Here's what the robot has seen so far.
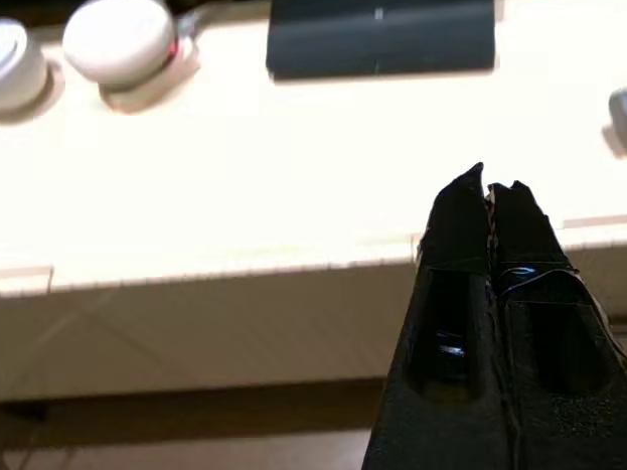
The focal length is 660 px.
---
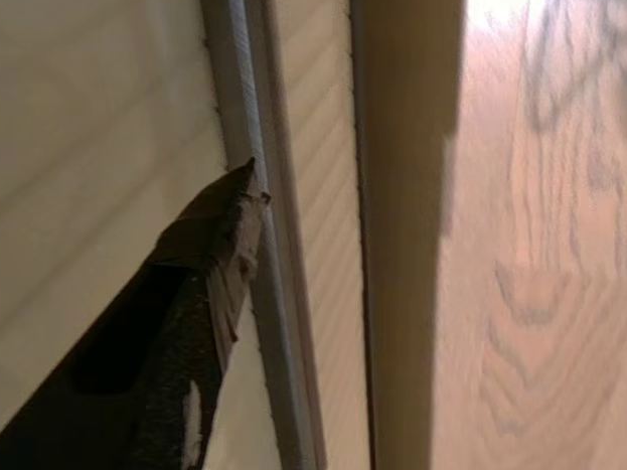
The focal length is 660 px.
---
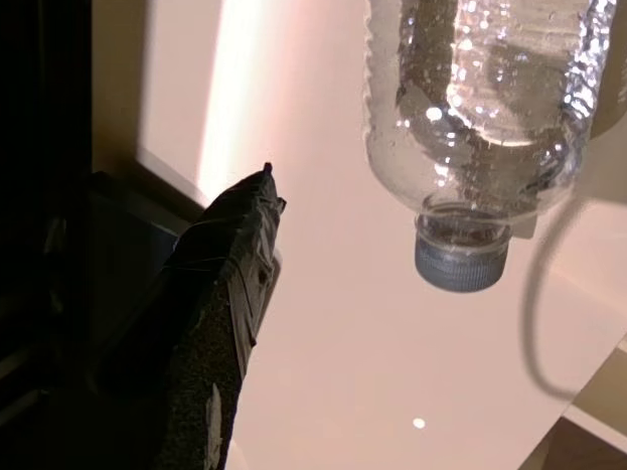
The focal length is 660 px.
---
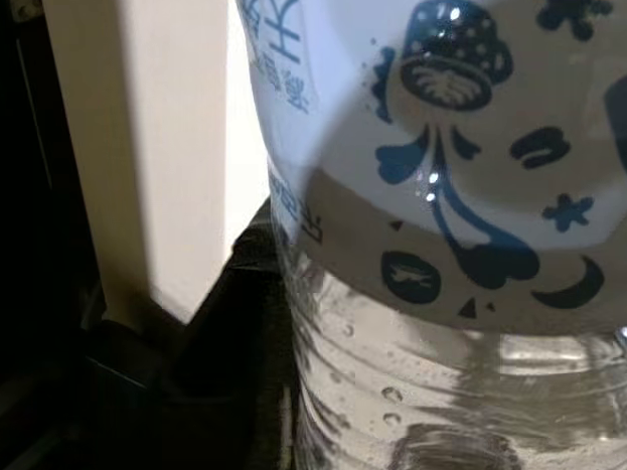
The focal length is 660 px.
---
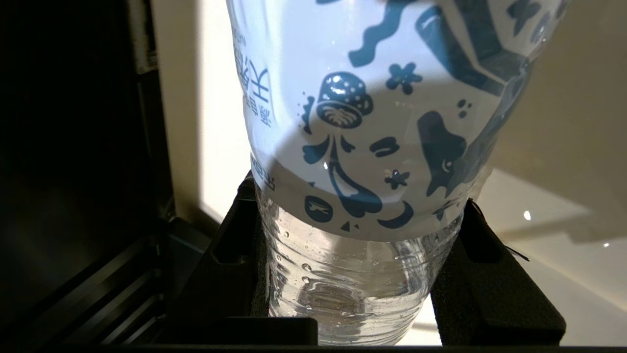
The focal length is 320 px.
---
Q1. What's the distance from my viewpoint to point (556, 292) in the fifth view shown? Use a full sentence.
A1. From the lens, point (556, 292) in the fifth view shown is about 15.8 cm away.

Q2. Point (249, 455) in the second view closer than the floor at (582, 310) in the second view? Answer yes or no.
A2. yes

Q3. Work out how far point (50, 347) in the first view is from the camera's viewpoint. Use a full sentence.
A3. Point (50, 347) in the first view has a depth from the camera of 73.1 cm.

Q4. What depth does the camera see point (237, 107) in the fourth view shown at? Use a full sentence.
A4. From the lens, point (237, 107) in the fourth view shown is about 18.4 cm away.

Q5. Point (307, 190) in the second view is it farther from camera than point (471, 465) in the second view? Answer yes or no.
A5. no

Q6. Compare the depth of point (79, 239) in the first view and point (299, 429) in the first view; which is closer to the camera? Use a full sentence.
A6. Depth-wise, of point (79, 239) in the first view and point (299, 429) in the first view, the nearer is point (79, 239) in the first view.

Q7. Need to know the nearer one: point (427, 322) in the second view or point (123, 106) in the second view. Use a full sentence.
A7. In the comparison between point (427, 322) in the second view and point (123, 106) in the second view, the closer to the camera is point (123, 106) in the second view.

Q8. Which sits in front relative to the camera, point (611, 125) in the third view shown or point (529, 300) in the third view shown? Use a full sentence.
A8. Comparing point (611, 125) in the third view shown with point (529, 300) in the third view shown, the nearer to the camera is point (611, 125) in the third view shown.

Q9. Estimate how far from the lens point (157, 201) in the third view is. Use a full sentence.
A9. The camera sees point (157, 201) in the third view at a depth of 36.7 cm.

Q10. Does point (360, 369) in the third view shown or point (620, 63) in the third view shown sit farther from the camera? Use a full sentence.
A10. Measured from the camera, the farther of point (360, 369) in the third view shown and point (620, 63) in the third view shown is point (360, 369) in the third view shown.

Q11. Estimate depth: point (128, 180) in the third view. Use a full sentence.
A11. The z-distance from the camera to point (128, 180) in the third view is 37.1 cm.

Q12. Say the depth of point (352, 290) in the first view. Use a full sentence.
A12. From where the picture was taken, point (352, 290) in the first view is about 57.2 cm away.

